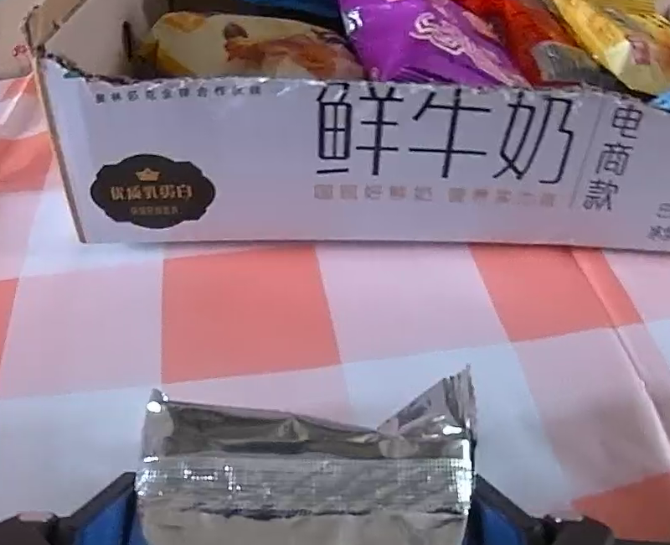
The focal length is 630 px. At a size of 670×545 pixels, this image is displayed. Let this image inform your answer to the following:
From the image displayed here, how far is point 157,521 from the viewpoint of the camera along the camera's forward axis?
11.9 centimetres

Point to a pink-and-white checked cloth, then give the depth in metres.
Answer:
[244, 311], 0.203 metres

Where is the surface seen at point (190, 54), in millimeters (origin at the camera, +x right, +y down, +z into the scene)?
(-57, -89, 238)

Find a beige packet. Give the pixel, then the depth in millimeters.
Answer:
(244, 47), 231 millimeters

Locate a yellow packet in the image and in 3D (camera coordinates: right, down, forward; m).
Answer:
(629, 34), at (0.125, -0.104, 0.232)

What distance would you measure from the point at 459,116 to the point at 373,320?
0.07 meters

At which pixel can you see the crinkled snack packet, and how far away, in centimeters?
(302,529), 11.8 centimeters

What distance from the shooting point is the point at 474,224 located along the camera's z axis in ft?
0.71

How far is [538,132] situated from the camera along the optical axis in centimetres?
18.9

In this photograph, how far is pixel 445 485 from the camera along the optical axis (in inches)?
4.87

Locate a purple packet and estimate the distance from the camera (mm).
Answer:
(420, 22), 205 mm

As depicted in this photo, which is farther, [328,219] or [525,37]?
[525,37]

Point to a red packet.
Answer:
(512, 18)

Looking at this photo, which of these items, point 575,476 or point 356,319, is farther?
point 356,319

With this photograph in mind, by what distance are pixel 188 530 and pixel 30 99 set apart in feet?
0.95

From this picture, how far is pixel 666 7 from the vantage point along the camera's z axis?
28.6 centimetres

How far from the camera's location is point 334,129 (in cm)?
18.8

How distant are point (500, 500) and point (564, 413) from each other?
2.67 inches

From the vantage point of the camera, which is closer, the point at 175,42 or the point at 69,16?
the point at 69,16

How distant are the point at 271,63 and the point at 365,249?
0.242 ft

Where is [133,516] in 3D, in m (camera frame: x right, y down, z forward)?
(-0.042, 0.051, 0.120)

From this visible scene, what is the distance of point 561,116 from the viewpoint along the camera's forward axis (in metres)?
0.18

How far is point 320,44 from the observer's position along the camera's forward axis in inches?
8.84
